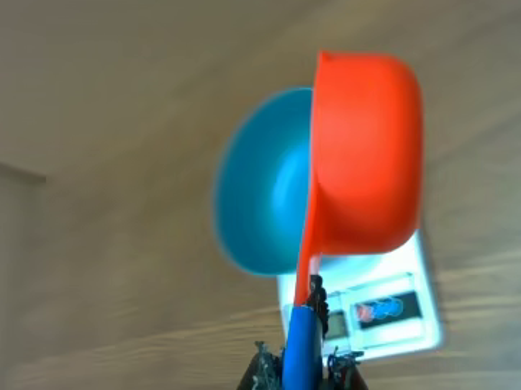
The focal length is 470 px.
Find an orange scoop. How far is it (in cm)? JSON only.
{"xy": [366, 127], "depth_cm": 10.6}
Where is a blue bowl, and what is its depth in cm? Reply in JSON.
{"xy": [262, 182], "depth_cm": 47.6}
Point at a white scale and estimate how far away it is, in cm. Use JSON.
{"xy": [384, 324], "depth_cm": 40.5}
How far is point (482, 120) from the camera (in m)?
0.414
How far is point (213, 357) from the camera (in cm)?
54.8
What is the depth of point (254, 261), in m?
0.416
